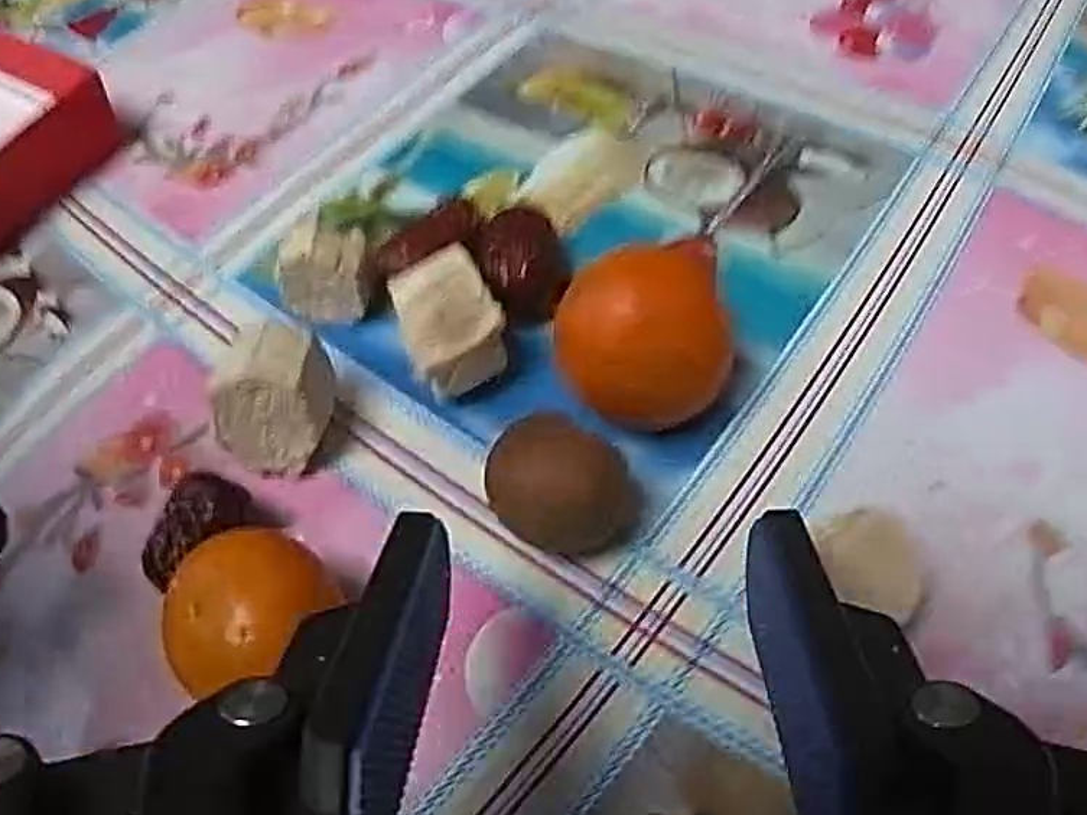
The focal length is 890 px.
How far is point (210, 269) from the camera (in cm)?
21.0
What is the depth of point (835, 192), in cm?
20.7
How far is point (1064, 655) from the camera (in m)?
0.129
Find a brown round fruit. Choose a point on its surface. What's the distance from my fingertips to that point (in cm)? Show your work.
Where the fingertips would meet: at (599, 561), depth ~ 12.9 cm
Brown round fruit: at (557, 486), depth ~ 14.1 cm
Forward = object depth - fingertip depth = 14.1 - 12.9 = 1.2 cm
Right of the fingertips ~ -0.7 cm
Down from the fingertips ~ -0.9 cm
Total distance = sqrt(forward**2 + right**2 + down**2) = sqrt(1.2**2 + (-0.7)**2 + (-0.9)**2) = 1.7 cm
